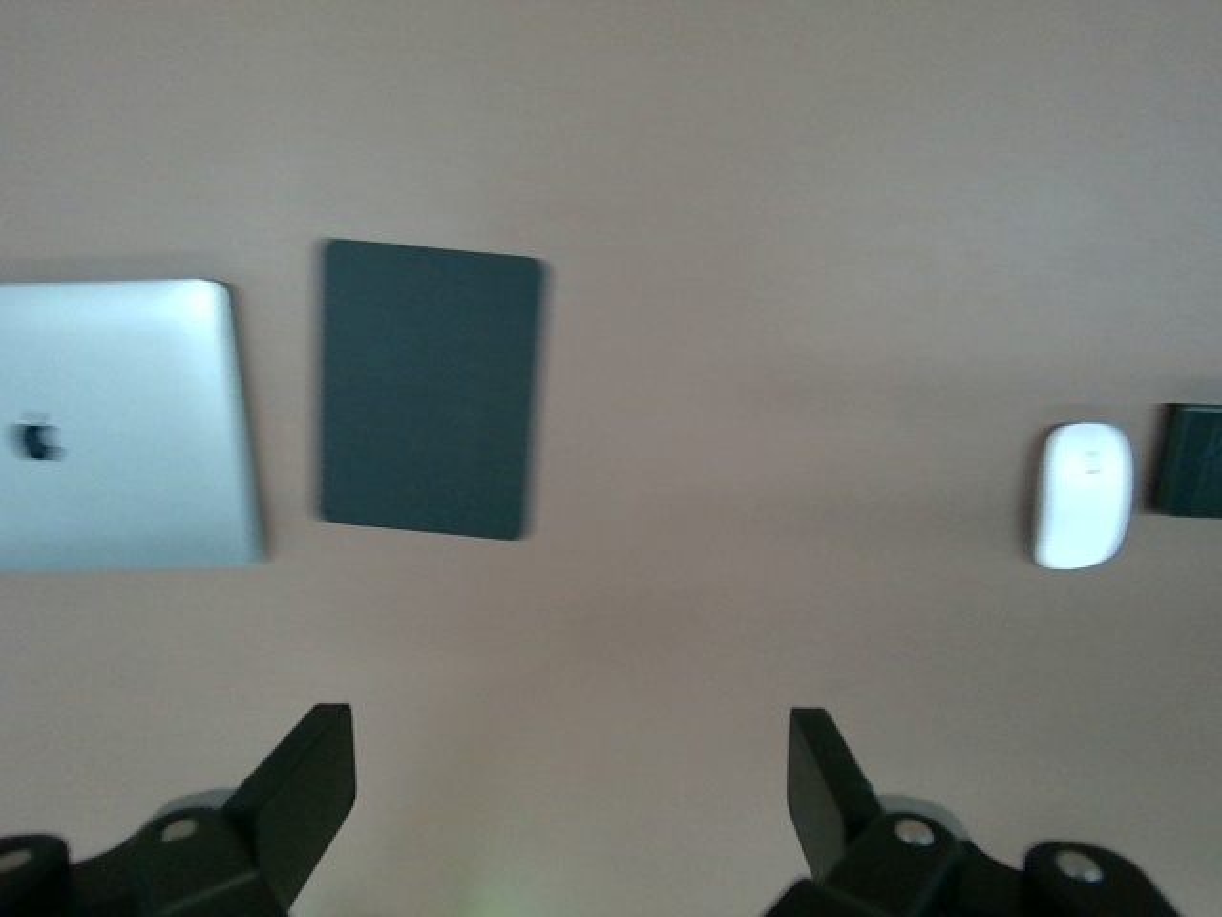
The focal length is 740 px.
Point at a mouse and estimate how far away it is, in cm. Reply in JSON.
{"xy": [1083, 491], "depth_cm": 53.7}
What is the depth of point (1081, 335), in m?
0.54
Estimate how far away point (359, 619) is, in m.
0.58
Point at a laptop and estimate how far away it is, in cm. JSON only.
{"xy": [125, 447], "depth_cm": 54.1}
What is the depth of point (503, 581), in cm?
57.4
